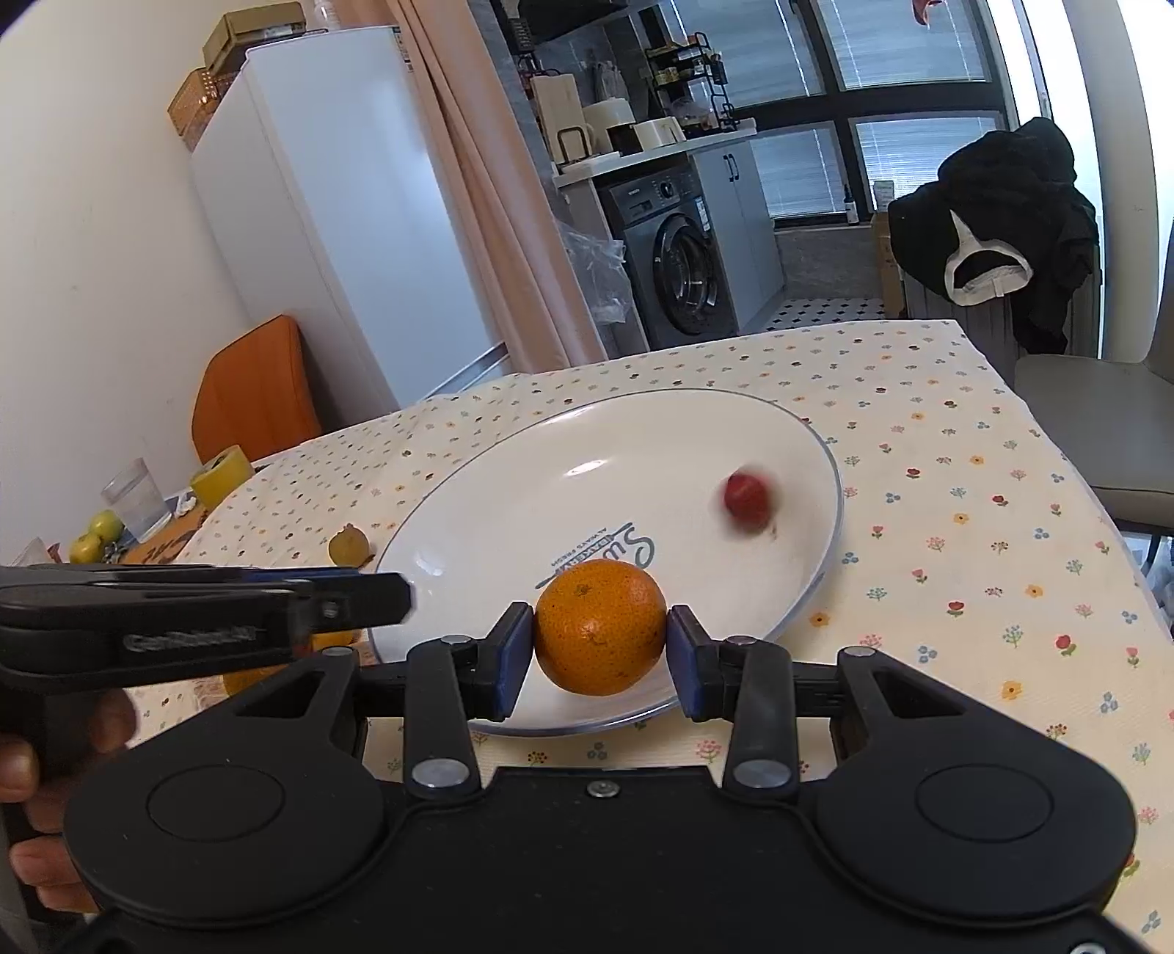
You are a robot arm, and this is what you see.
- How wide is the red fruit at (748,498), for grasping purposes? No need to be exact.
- 21 mm
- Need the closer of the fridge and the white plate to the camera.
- the white plate
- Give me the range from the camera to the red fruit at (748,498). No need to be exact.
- 224 mm
